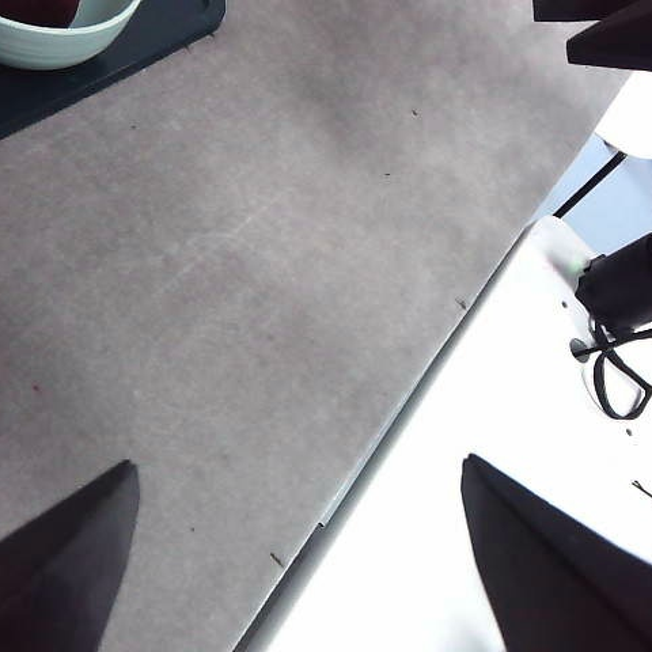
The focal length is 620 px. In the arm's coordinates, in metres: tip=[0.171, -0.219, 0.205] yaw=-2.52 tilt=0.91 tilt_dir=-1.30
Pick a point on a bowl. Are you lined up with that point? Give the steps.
Bowl: at (15, 44)
Going straight down, the gripper lands at: (132, 570)
Offset right in the picture: about -0.093 m
Offset up in the picture: about 0.215 m
Picture right, in the arm's axes = (cos(yaw), sin(yaw)) = (cos(-2.52), sin(-2.52)) = (-0.813, -0.582)
Picture up, in the arm's axes = (-sin(yaw), cos(yaw)) = (0.582, -0.813)
Move = offset right * picture right + offset up * picture up = -0.093 * (-0.813, -0.582) + 0.215 * (0.582, -0.813) = (0.201, -0.121) m
Target = tip + move = (0.171, -0.219) + (0.201, -0.121) = (0.372, -0.340) m
Length of the move = sqrt(0.201^2 + (-0.121)^2) = 0.235 m
Lined up (within 0.02 m)? 0.235 >= 0.02, so no
